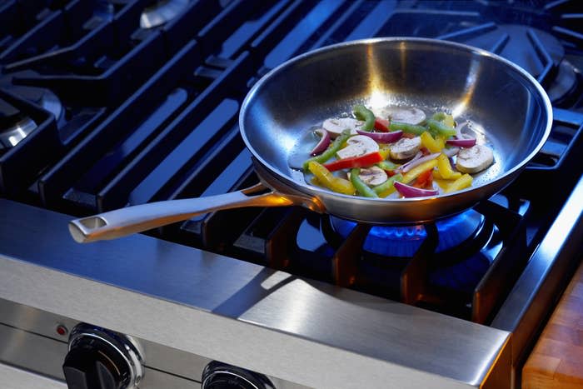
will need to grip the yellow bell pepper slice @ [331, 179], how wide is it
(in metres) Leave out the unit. 0.012
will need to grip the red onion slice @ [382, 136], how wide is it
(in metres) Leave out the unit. 0.009
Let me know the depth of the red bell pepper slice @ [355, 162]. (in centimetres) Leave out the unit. 118.6
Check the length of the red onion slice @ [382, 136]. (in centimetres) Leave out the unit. 4.0
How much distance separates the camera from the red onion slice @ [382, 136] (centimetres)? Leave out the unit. 122.8
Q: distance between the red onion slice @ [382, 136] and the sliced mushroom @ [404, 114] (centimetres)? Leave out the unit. 5.1
